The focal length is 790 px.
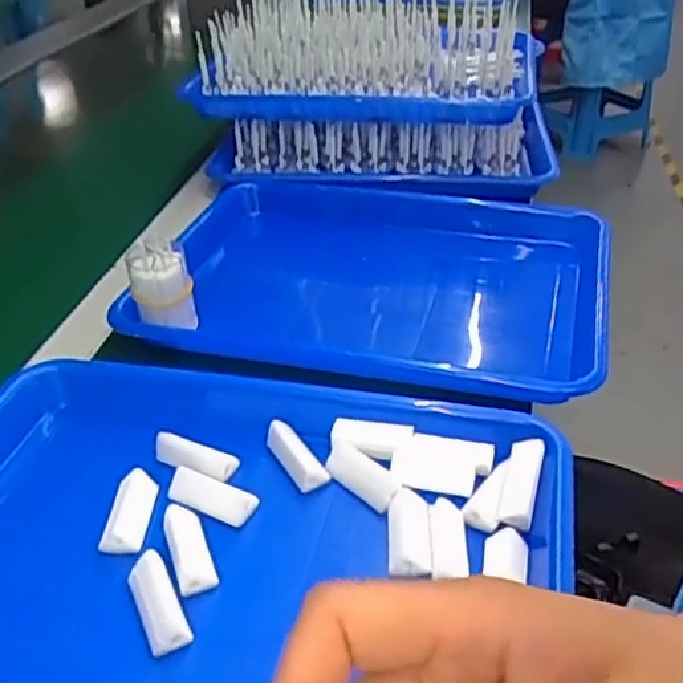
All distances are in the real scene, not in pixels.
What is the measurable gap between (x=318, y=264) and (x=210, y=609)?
41.5 cm

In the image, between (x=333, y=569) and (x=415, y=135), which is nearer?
(x=333, y=569)

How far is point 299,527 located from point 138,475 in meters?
0.092

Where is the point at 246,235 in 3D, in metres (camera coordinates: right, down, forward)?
(-0.089, -0.099, 0.731)

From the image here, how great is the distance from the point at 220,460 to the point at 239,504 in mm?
34

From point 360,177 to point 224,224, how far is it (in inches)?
5.21

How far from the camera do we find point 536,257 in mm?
669

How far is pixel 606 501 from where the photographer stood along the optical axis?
0.721 meters

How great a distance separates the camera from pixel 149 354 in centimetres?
55.2

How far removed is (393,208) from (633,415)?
1.363 m

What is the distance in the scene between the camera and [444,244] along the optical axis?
0.691m

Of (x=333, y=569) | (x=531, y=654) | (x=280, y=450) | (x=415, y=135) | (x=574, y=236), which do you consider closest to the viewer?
(x=531, y=654)

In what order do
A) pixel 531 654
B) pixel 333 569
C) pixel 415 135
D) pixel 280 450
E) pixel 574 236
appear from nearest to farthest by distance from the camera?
pixel 531 654 < pixel 333 569 < pixel 280 450 < pixel 574 236 < pixel 415 135

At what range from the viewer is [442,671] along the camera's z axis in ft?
0.632

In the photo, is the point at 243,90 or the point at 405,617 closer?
the point at 405,617

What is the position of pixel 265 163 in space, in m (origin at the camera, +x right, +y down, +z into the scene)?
(-0.076, -0.180, 0.794)

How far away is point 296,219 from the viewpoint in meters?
0.721

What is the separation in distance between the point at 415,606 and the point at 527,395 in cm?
30.0

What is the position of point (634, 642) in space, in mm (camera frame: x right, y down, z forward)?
(71, 73, 192)

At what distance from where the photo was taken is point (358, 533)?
0.404 m

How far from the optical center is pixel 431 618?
19.1 centimetres

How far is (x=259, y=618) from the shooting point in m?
0.366
